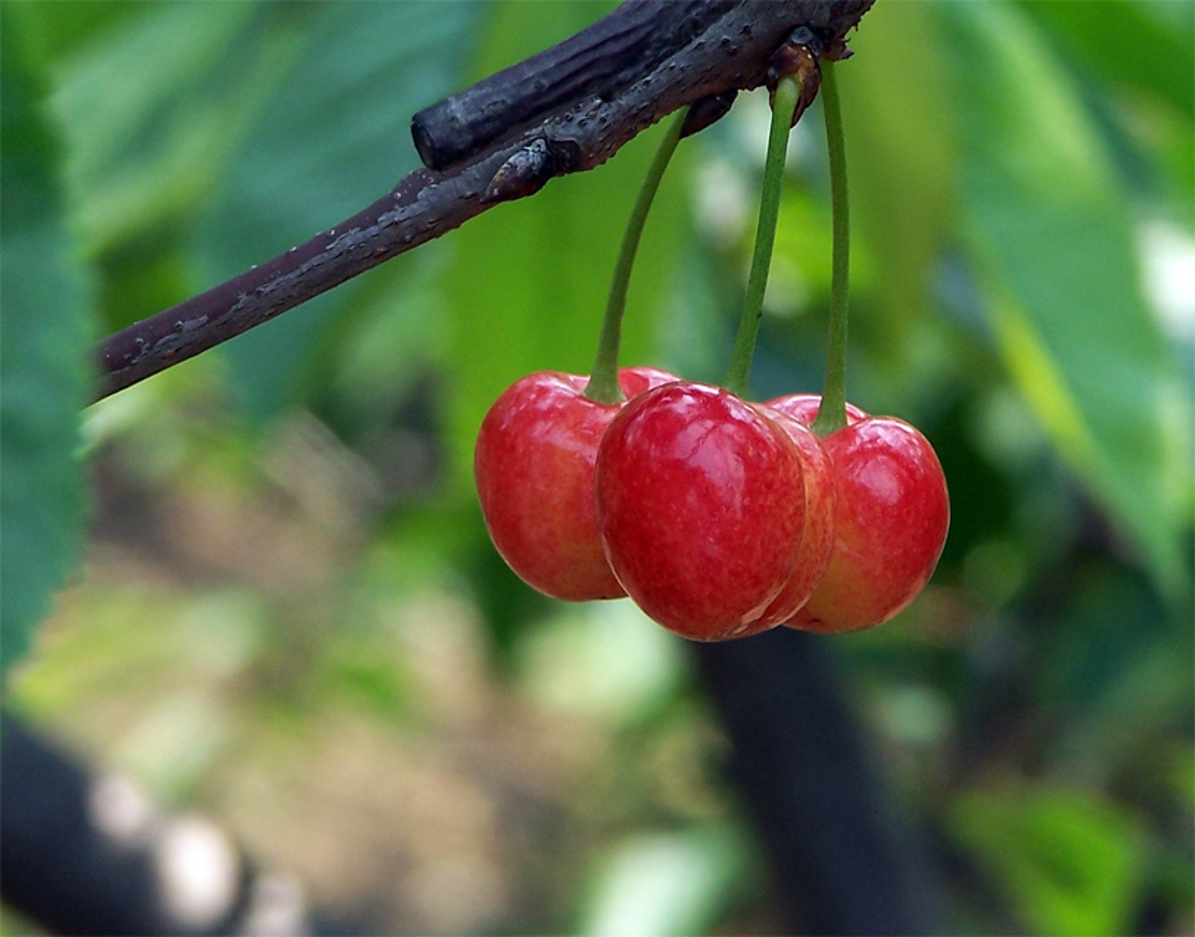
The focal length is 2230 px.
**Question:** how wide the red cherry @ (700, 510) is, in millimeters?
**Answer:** About 20 millimeters across.

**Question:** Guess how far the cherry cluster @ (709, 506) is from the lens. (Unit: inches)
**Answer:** Roughly 6.6 inches from the viewpoint.

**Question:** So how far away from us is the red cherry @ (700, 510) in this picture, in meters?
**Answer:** Depth: 0.167 meters.

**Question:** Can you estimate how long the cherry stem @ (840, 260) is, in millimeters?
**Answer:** Maybe 29 millimeters.

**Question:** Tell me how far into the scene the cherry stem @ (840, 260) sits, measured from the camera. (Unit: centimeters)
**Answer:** Approximately 17.3 centimeters.

